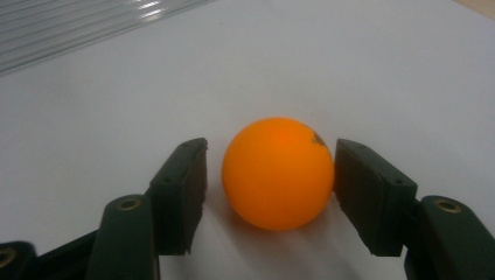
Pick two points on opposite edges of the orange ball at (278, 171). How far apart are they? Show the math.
Actual size ~ 4.0 cm
Edges: (278, 117), (278, 230)
Size in pixels = 230 - 117 = 113 px
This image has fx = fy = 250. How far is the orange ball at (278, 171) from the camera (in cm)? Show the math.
Distance from the camera = focal length * actual size / size in pixels = 250 * 4.0 / 113 = 8.8 cm
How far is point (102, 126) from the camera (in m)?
0.13
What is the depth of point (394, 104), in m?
0.14
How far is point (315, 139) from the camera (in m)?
0.09
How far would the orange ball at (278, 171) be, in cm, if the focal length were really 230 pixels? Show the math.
Distance from the camera = focal length * actual size / size in pixels = 230 * 4.0 / 113 = 8.1 cm
